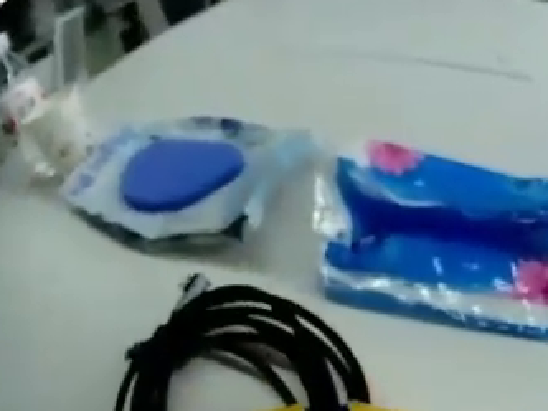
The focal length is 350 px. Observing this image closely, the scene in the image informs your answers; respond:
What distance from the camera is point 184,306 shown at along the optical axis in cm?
15.5

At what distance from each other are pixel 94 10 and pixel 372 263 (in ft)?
16.363

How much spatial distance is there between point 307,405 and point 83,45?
1.691m

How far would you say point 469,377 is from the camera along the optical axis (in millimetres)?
113

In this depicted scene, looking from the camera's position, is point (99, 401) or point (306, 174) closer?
point (99, 401)

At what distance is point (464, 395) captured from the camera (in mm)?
108

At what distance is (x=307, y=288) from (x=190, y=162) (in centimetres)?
13.5

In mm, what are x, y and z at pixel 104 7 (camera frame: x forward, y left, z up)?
(3617, 2226, 2592)

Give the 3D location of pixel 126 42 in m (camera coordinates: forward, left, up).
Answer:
(3.853, 1.912, 2.111)

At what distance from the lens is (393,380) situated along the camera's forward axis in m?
0.122

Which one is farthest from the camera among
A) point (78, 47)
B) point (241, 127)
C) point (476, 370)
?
point (78, 47)

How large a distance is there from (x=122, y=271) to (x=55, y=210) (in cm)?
14.5

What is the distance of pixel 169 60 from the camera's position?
53.3 cm

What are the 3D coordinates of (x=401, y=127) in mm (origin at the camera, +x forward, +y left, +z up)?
(243, -93, 59)

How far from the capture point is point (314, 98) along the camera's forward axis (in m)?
0.304

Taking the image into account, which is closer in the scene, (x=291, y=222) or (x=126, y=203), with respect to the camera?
(x=291, y=222)

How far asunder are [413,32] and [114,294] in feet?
1.486

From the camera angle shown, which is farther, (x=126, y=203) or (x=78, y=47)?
(x=78, y=47)

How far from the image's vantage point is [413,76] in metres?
0.303

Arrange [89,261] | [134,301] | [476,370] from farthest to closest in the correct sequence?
[89,261] → [134,301] → [476,370]

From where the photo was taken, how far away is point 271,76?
364 mm

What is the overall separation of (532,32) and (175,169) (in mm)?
538

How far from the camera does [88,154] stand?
0.305 metres
